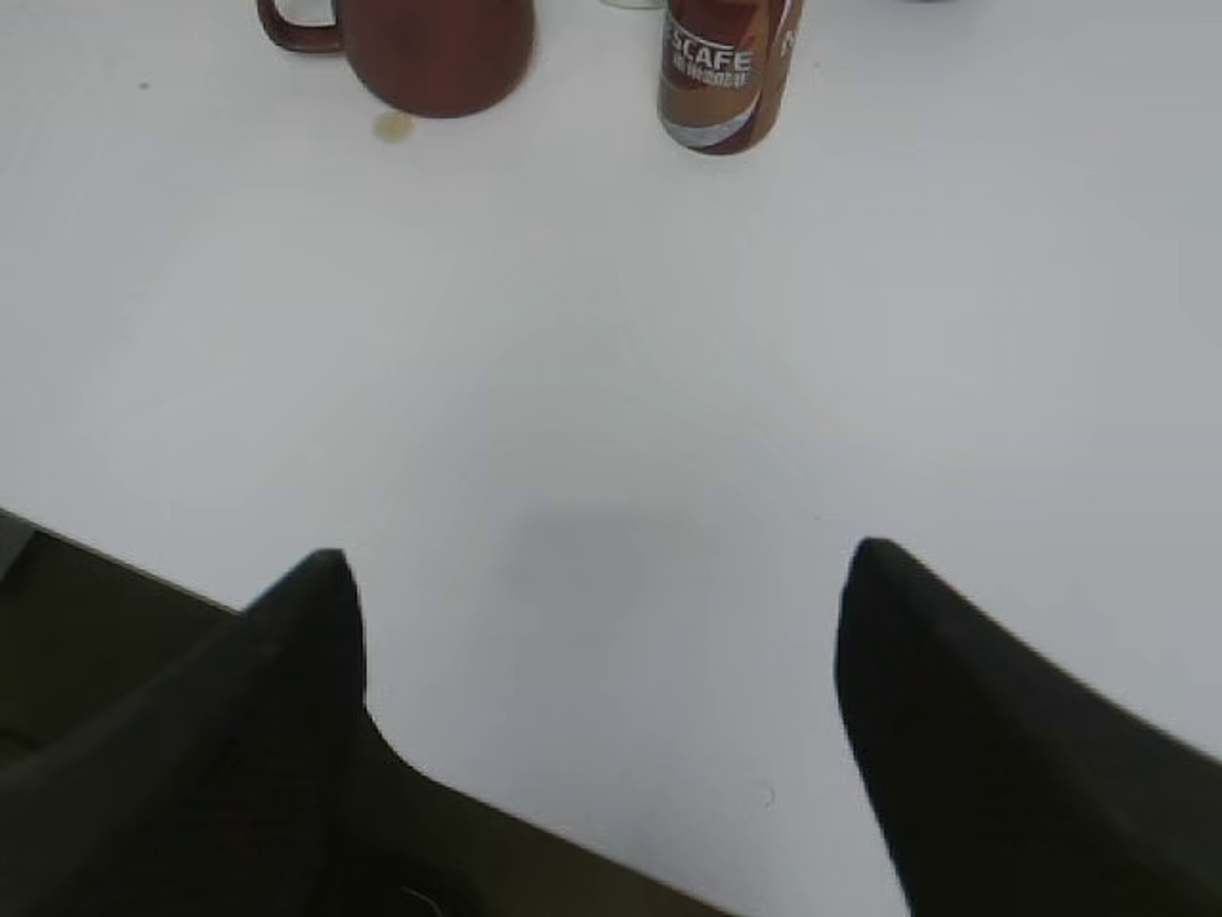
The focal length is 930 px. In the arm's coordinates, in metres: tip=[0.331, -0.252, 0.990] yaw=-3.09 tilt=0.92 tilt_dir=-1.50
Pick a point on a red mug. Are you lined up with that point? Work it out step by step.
Red mug: at (432, 50)
Where the gripper would land if it went straight down: (612, 807)
Gap right in the picture ≈ -0.073 m
Gap up in the picture ≈ 0.298 m
Picture right, in the arm's axes = (cos(yaw), sin(yaw)) = (cos(-3.09), sin(-3.09)) = (-0.999, -0.052)
Picture up, in the arm's axes = (-sin(yaw), cos(yaw)) = (0.052, -0.999)
Move = gap right * picture right + gap up * picture up = -0.073 * (-0.999, -0.052) + 0.298 * (0.052, -0.999) = (0.088, -0.294) m
New position = tip + move = (0.331, -0.252) + (0.088, -0.294) = (0.419, -0.546) m
Length of the move = sqrt(0.088^2 + (-0.294)^2) = 0.307 m
Lined up (within 0.02 m)? 0.307 >= 0.02, so no
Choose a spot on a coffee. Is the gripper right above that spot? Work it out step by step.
Coffee: at (720, 73)
Where the gripper would land if it went straight down: (612, 807)
Gap right in the picture ≈ 0.048 m
Gap up in the picture ≈ 0.277 m
Picture right, in the arm's axes = (cos(yaw), sin(yaw)) = (cos(-3.09), sin(-3.09)) = (-0.999, -0.052)
Picture up, in the arm's axes = (-sin(yaw), cos(yaw)) = (0.052, -0.999)
Move = gap right * picture right + gap up * picture up = 0.048 * (-0.999, -0.052) + 0.277 * (0.052, -0.999) = (-0.034, -0.279) m
New position = tip + move = (0.331, -0.252) + (-0.034, -0.279) = (0.297, -0.531) m
Length of the move = sqrt((-0.034)^2 + (-0.279)^2) = 0.281 m
Lined up (within 0.02 m)? 0.281 >= 0.02, so no
